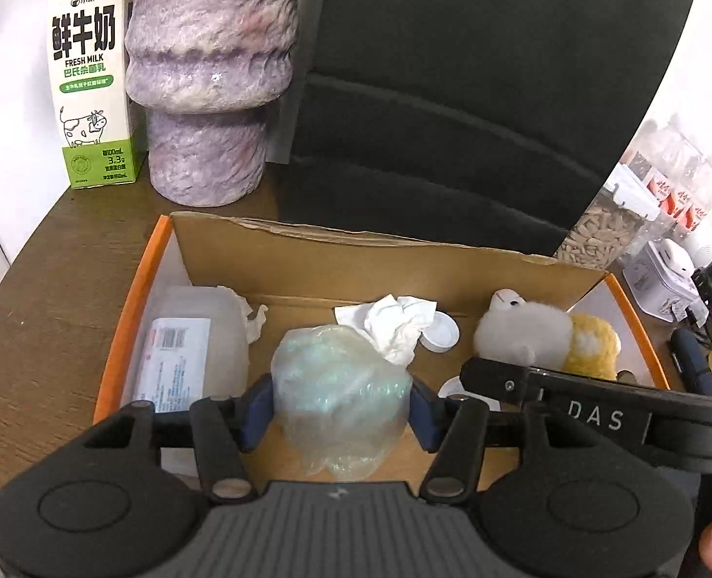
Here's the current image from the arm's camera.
Operator: Figure out whether point (520, 226) or point (229, 98) is nearer the camera.
Robot: point (229, 98)
Operator: Checking: how far is point (229, 98) from point (74, 273) (mm)?
Robot: around 169 millimeters
Operator: How far away does point (46, 423) sit from the point where this was shot (mm)?
Robot: around 141 millimeters
Operator: Are the camera and point (74, 273) separated by more than 130 millimeters? (Y/N)
Robot: Y
